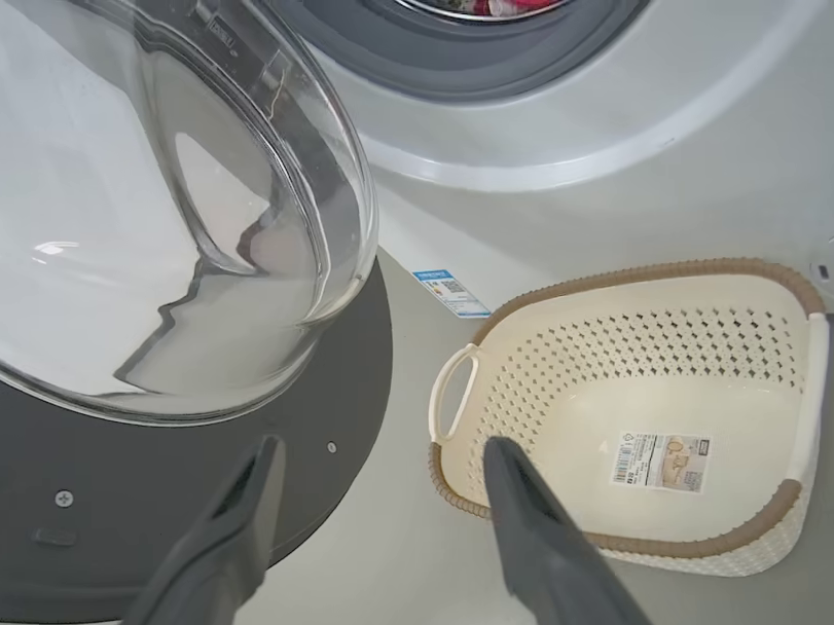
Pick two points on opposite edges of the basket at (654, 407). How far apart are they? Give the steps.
Physical size ≈ 28.8 cm
Edge pixels: (435, 382), (817, 427)
Size in pixels = sqrt((817 - 435)^2 + (427 - 382)^2) = 385 px
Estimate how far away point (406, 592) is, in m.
0.591
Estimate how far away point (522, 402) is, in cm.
54.5
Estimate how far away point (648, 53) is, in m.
0.298
